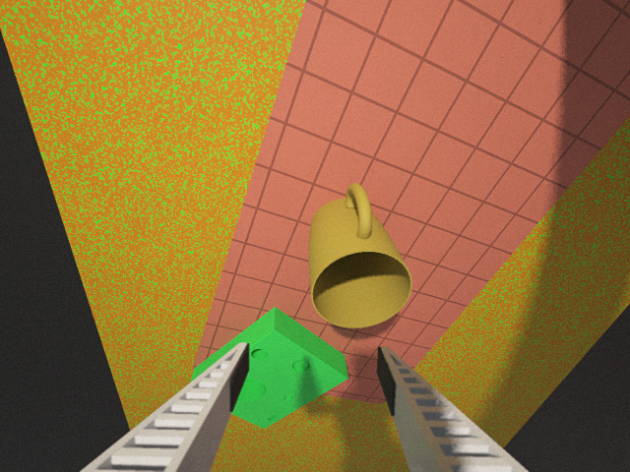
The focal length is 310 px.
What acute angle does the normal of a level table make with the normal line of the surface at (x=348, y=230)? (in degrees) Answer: 89°
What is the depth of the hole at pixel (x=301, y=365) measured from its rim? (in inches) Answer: 0.2 inches
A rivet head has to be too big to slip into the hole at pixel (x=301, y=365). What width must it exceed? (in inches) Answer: 0.9 inches
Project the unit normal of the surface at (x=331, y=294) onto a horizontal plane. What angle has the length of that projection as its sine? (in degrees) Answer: 89°
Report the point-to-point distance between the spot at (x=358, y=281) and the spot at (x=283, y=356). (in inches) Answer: 5.6 inches
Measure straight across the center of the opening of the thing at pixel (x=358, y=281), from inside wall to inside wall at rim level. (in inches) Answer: 3.0 inches
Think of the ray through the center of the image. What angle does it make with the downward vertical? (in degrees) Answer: 31°
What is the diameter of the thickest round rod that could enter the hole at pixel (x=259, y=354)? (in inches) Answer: 0.8 inches
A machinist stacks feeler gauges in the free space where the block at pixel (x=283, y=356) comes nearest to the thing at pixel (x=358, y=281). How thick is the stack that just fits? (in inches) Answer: 3.7 inches
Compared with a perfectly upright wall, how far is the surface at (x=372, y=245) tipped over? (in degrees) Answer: 1°
